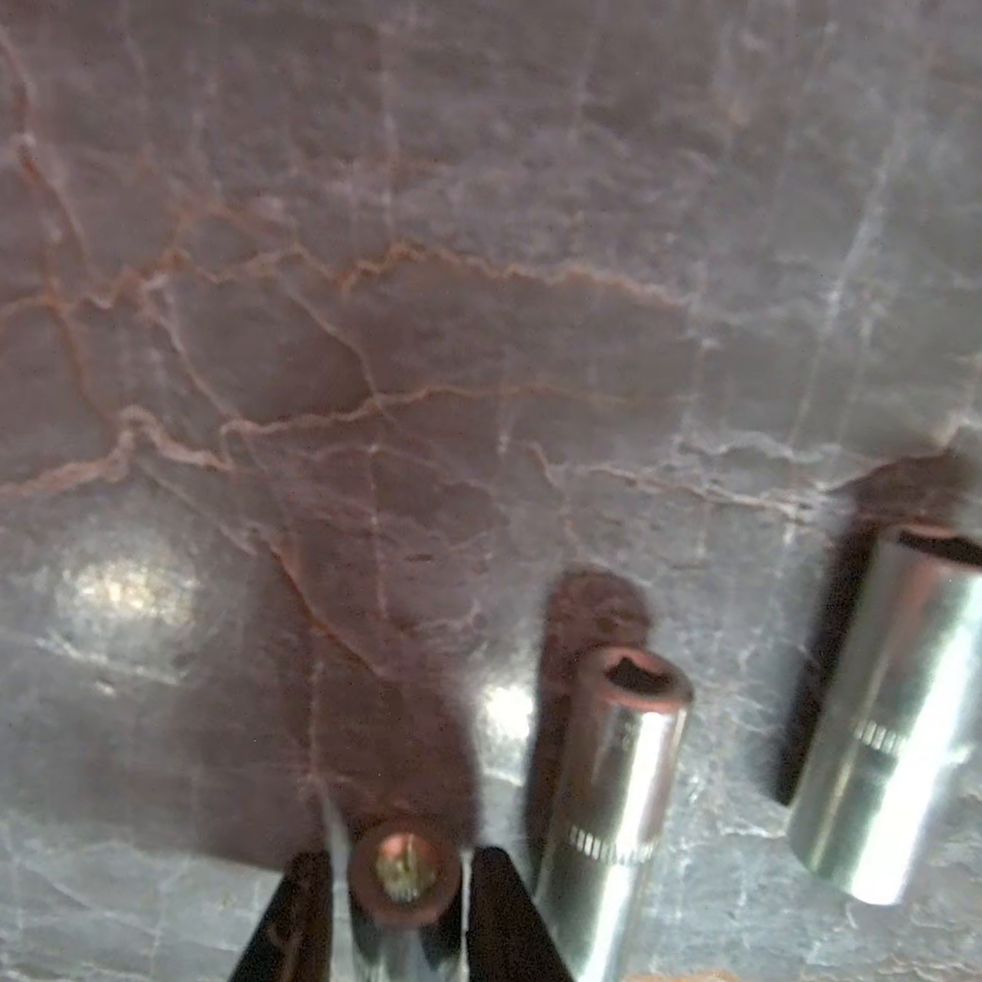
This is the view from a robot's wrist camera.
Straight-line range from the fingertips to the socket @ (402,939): 1 centimetre.
